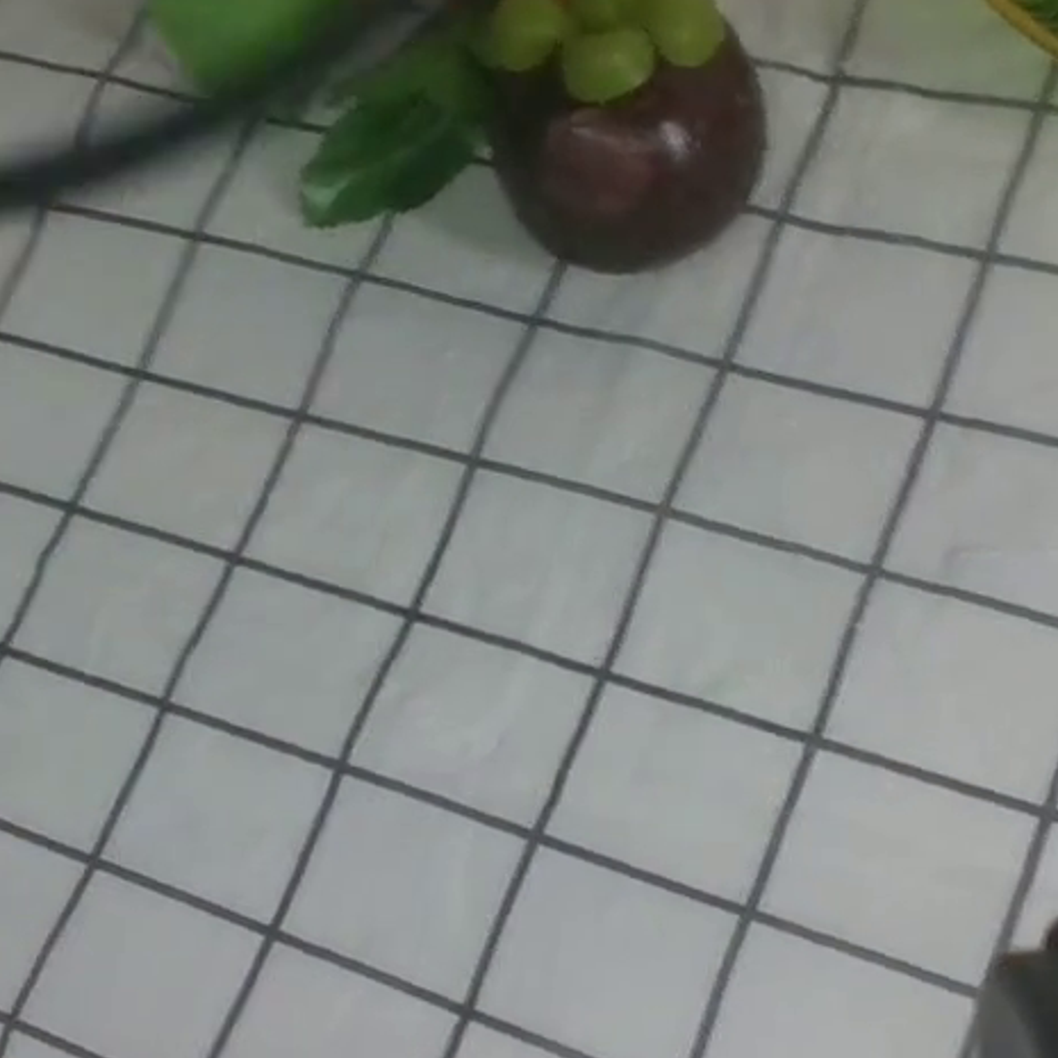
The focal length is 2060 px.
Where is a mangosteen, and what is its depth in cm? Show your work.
Location: (626, 98)
Edge pixels: (501, 180), (736, 41)
Size in the image = √((736 − 501)² + (180 − 41)²) = 273 px
Physical size ≈ 5.9 cm
Depth = focal length × physical size ÷ size in the image = 2060 × 5.9 ÷ 273 = 44.5 cm
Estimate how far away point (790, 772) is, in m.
0.429
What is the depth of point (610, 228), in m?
0.461
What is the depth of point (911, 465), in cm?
44.8
